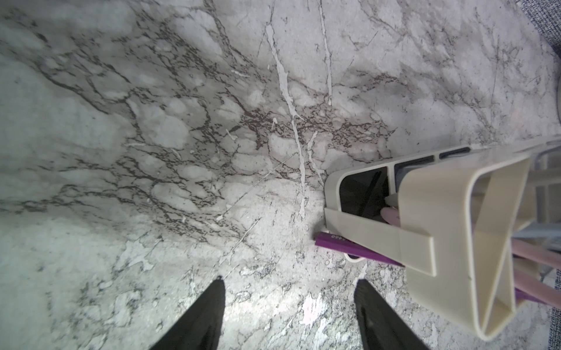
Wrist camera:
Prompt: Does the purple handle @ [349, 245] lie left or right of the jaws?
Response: Right, I think.

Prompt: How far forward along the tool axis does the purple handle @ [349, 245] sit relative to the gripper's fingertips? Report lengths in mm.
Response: Estimated 57 mm.

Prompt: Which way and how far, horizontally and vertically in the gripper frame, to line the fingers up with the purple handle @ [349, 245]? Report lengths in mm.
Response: Go 51 mm to the right and 30 mm down.

